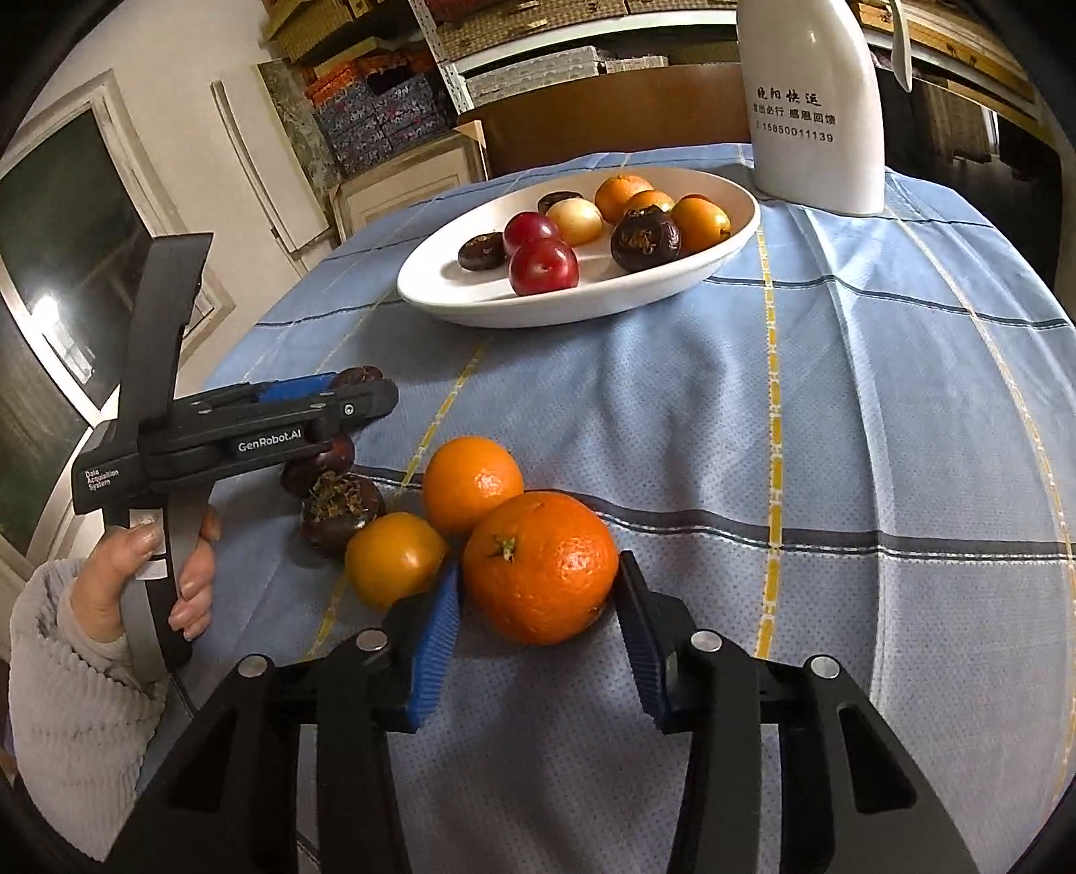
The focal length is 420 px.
(1) If the red fruit at (543, 265) should be pushed toward the wrinkled dark fruit at (341, 505), do the fingers go on its right or left side in the camera image?
Solution: Right
(2) Would it be correct to say the red fruit at (543, 265) sits farther from the lens than the orange at (539, 559)?
Solution: Yes
(3) Would the left-right distance between the wrinkled dark fruit at (341, 505) and the red fruit at (543, 265) start shrinking if the wrinkled dark fruit at (341, 505) rolled toward the left of the picture?
Solution: No
(4) If a loop walks image rows from top to bottom, which of the red fruit at (543, 265) or the wrinkled dark fruit at (341, 505) does it hit last?
Solution: The wrinkled dark fruit
